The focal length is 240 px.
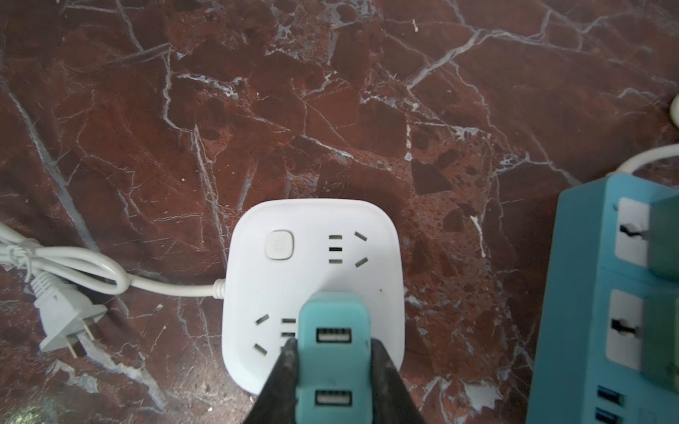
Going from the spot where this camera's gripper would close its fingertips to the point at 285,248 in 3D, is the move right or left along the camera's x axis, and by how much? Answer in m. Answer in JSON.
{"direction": "left", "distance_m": 0.024}

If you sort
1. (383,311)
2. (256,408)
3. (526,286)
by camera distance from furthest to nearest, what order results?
(526,286), (383,311), (256,408)

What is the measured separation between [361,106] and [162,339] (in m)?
0.207

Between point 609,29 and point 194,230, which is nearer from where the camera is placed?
point 194,230

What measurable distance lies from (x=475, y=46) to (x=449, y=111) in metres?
0.062

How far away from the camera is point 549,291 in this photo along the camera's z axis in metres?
0.151

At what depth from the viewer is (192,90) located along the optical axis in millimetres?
195

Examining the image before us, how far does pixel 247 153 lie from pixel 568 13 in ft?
0.939

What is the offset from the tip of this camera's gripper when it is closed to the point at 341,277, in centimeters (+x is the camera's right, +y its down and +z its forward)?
(0.7, -1.7, 3.8)

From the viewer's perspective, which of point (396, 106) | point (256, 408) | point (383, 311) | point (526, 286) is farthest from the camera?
point (396, 106)

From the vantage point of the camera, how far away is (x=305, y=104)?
0.620 ft

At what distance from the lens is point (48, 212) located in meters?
0.177

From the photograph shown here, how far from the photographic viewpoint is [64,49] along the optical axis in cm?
20.8

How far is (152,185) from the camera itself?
7.03 inches

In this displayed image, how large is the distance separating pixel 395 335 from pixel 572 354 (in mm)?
95

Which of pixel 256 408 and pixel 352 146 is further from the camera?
pixel 352 146

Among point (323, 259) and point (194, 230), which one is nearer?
point (323, 259)

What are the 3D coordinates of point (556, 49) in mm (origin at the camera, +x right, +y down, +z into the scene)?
(182, -124, 193)

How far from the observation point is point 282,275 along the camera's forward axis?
0.134 m

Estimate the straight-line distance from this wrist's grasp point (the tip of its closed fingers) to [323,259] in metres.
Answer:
0.048

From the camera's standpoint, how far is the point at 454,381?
0.145m

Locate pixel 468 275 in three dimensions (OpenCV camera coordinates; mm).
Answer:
(91, 39, 158)

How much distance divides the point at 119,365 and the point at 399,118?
0.817ft

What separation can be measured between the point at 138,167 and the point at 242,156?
0.080 metres

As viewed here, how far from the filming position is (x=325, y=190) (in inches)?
6.83

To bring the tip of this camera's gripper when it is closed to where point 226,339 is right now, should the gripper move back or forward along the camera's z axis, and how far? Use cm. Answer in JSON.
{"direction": "forward", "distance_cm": 3.5}

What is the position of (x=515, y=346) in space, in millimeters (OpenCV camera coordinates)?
(115, 77, 149)
